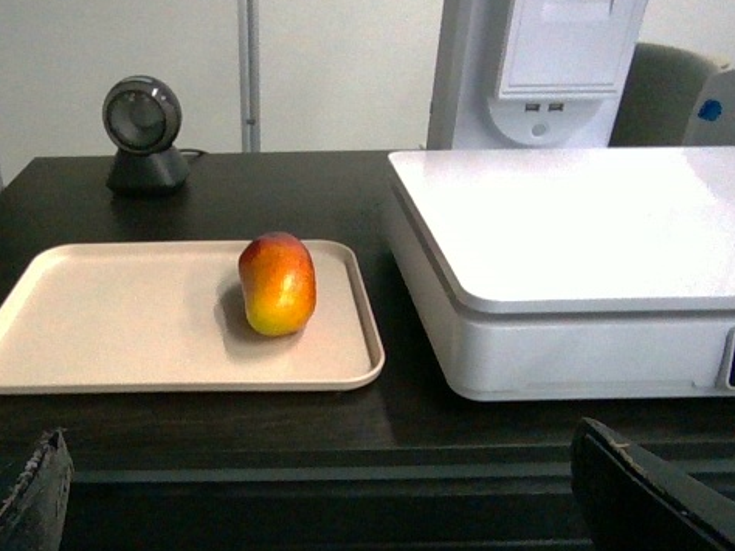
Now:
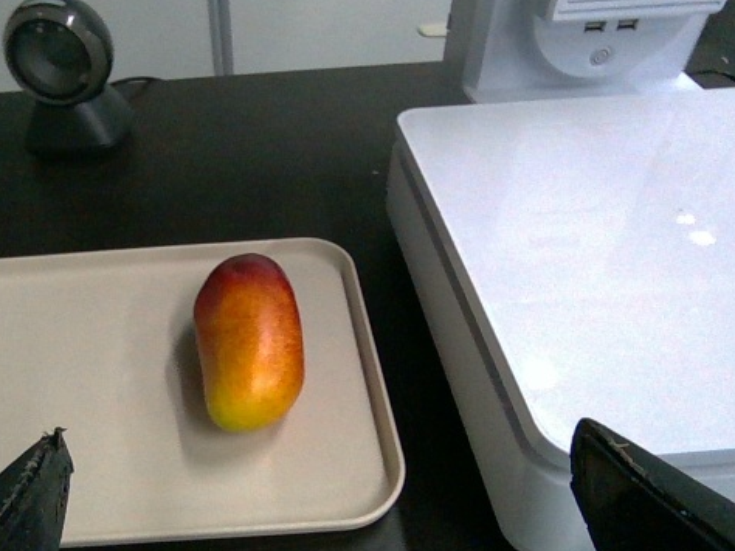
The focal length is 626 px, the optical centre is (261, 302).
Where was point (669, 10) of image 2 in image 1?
[581, 95]
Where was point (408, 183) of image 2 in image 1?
[394, 195]
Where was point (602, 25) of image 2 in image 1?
[537, 107]
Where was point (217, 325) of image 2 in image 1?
[256, 263]
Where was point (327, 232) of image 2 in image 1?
[336, 239]
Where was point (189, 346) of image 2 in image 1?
[232, 296]
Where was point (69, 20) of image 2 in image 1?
[153, 92]
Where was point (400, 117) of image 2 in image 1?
[391, 156]
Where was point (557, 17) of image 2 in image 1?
[502, 96]
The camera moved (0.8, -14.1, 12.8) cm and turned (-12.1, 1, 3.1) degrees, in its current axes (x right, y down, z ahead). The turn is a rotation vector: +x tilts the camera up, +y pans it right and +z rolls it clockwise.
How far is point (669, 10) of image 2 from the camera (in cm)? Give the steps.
Match in image 1: (581, 95)
Lens distortion: small
With the camera's turn undone = (581, 95) rotated by (12.1, -1, -3.1) degrees = (583, -82)
Parallax in y = -82 − 10 = -92 px
Pixels from centre = -82 − 302 = -384 px
Depth = (focal length × move down − pixels from centre × move ahead) ÷ parallax = (626 × (-14.1) − (-384) × 12.8) ÷ (-92) = (-8826.6 − (-4915.2)) ÷ (-92) = -3911.4 ÷ (-92) = 42.5 cm
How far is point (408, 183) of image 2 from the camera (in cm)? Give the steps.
Match in image 1: (394, 195)
Lens distortion: small
With the camera's turn undone = (394, 195) rotated by (12.1, -1, -3.1) degrees = (381, 45)
Parallax in y = 45 − 183 = -138 px
Pixels from centre = 45 − 302 = -257 px
Depth = (focal length × move down − pixels from centre × move ahead) ÷ parallax = (626 × (-14.1) − (-257) × 12.8) ÷ (-138) = (-8826.6 − (-3289.6)) ÷ (-138) = -5537 ÷ (-138) = 40.1 cm
